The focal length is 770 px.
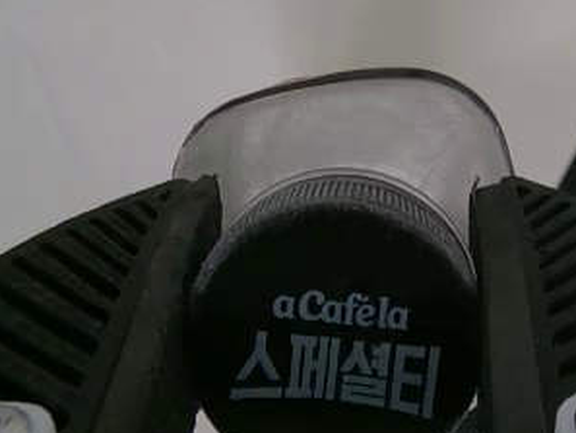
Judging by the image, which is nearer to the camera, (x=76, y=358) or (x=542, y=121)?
(x=76, y=358)

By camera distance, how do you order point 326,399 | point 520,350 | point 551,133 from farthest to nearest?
point 551,133 → point 326,399 → point 520,350

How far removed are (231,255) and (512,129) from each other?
237 mm

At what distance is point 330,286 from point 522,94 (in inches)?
9.36

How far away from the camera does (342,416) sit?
9.8 cm

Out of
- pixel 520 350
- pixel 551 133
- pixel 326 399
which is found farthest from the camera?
pixel 551 133

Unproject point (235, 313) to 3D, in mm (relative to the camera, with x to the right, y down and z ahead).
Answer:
(-6, 12, 97)

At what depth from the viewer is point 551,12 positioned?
0.30 meters

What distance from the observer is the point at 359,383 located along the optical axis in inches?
3.82

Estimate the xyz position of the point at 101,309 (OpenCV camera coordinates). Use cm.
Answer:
(-2.1, 1.0, 9.2)

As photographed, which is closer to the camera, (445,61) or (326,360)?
(326,360)

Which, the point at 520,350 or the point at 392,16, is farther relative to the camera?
the point at 392,16

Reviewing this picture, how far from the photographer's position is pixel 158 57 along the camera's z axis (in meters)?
0.32

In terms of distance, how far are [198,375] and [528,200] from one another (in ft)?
0.16

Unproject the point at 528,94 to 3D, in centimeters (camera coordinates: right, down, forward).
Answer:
(10.0, -5.1, 30.5)

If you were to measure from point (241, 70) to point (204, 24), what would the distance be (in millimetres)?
25

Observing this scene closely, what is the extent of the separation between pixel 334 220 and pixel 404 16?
236mm

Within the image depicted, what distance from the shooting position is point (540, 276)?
8.9cm

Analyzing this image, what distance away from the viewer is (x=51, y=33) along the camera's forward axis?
12.92 inches

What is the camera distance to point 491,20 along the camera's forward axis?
305mm

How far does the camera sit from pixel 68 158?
0.33m

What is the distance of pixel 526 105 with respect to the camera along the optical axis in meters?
0.31

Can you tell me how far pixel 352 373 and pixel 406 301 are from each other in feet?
0.04
